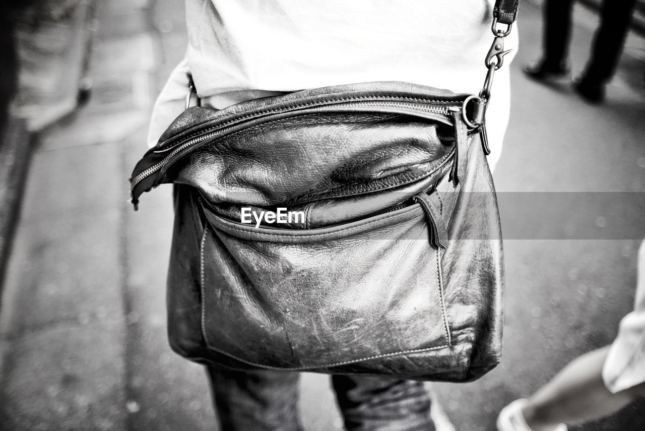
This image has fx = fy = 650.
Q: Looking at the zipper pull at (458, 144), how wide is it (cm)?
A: 1.4 cm.
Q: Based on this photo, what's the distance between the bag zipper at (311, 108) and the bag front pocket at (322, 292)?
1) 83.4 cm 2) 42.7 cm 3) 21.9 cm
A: 3
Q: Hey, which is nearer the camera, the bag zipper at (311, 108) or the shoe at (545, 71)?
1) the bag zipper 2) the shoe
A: 1
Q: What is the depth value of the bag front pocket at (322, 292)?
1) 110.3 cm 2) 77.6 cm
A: 2
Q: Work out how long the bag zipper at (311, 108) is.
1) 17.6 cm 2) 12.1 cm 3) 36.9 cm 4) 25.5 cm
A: 3
